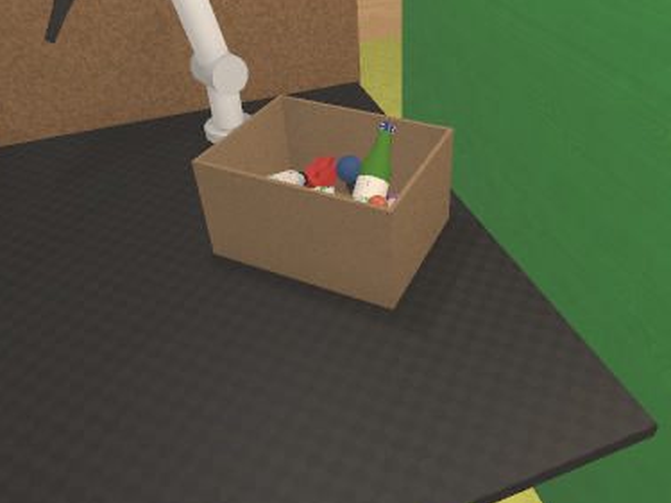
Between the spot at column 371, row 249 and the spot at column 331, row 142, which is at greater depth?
The spot at column 331, row 142
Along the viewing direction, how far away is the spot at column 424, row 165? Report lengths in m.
1.07 m
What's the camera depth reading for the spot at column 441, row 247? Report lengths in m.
1.23 m
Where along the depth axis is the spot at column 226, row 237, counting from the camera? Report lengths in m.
1.22 m
